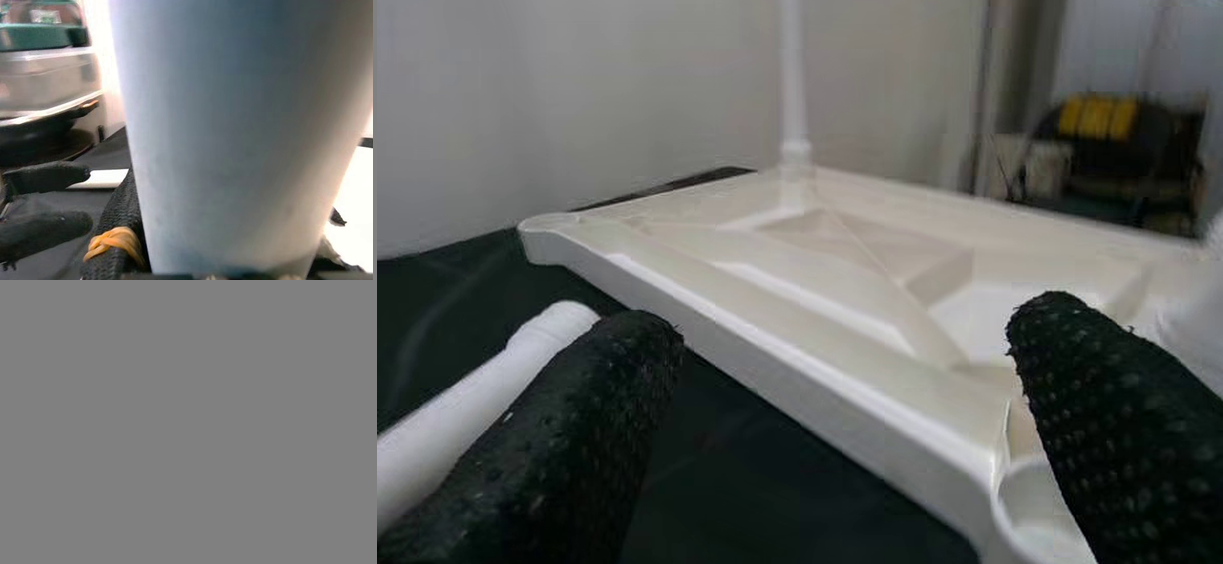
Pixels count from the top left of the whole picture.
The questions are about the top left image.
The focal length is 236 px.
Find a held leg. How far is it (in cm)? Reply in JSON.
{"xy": [232, 129], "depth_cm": 4.3}
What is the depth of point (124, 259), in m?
0.060
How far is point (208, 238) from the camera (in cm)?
5.6
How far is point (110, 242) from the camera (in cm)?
6.2
